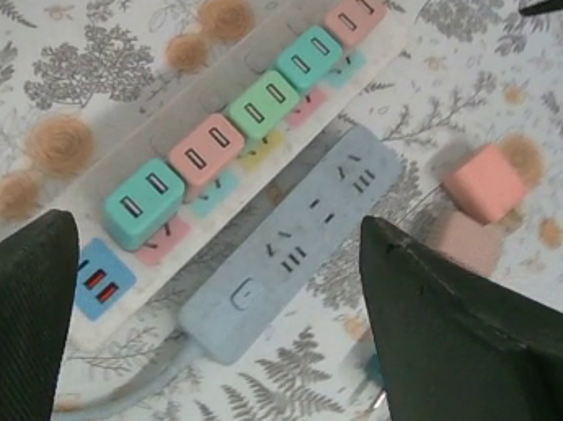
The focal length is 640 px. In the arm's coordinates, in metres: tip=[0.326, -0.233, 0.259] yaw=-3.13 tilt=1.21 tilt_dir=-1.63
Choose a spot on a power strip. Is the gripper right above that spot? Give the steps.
Power strip: at (128, 276)
Spot straight below the gripper: (145, 307)
Error right in the picture ≈ -0.011 m
Error up in the picture ≈ 0.016 m
Picture right, in the arm's axes = (cos(yaw), sin(yaw)) = (cos(-3.13), sin(-3.13)) = (-1.000, -0.012)
Picture up, in the arm's axes = (-sin(yaw), cos(yaw)) = (0.012, -1.000)
Move = error right · picture right + error up · picture up = -0.011 · (-1.000, -0.012) + 0.016 · (0.012, -1.000) = (0.011, -0.016) m
Goal = tip + move = (0.326, -0.233) + (0.011, -0.016) = (0.337, -0.249) m
Distance to move = √(0.011² + (-0.016)²) = 0.019 m
Lined up (within 0.02 m)? 0.019 < 0.02, so yes
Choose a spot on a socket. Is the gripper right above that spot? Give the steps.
Socket: at (258, 279)
Spot straight below the gripper: (145, 307)
Error right in the picture ≈ 0.066 m
Error up in the picture ≈ 0.017 m
Picture right, in the arm's axes = (cos(yaw), sin(yaw)) = (cos(-3.13), sin(-3.13)) = (-1.000, -0.012)
Picture up, in the arm's axes = (-sin(yaw), cos(yaw)) = (0.012, -1.000)
Move = error right · picture right + error up · picture up = 0.066 · (-1.000, -0.012) + 0.017 · (0.012, -1.000) = (-0.066, -0.018) m
Goal = tip + move = (0.326, -0.233) + (-0.066, -0.018) = (0.260, -0.251) m
Distance to move = √((-0.066)² + (-0.018)²) = 0.068 m
Lined up (within 0.02 m)? 0.068 ≥ 0.02, so no
